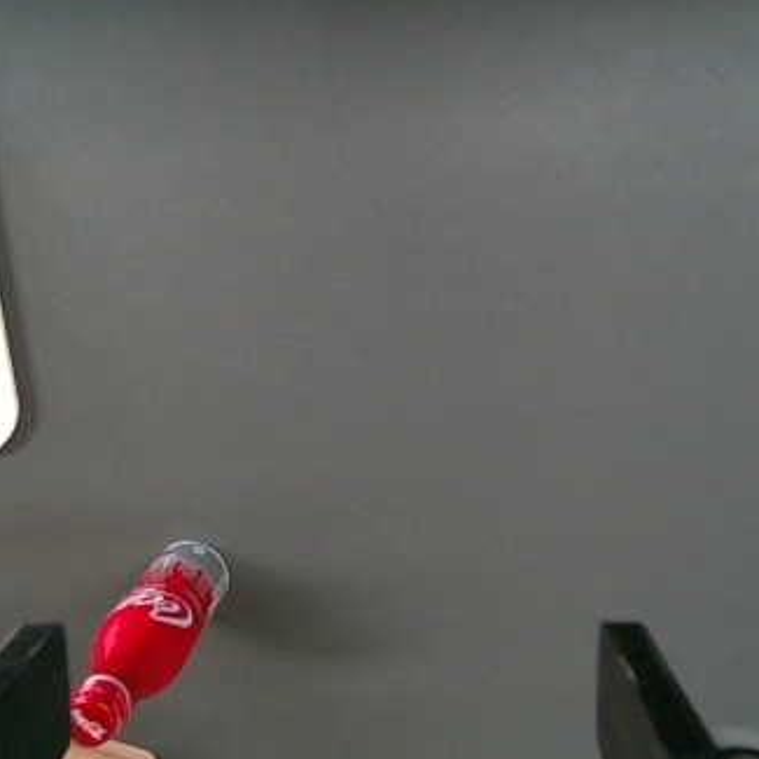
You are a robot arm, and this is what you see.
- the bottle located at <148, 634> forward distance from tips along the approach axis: 13.0 inches.
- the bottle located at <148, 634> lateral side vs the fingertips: Left.
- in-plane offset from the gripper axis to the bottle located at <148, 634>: Left 4.8 inches and down 6.3 inches.
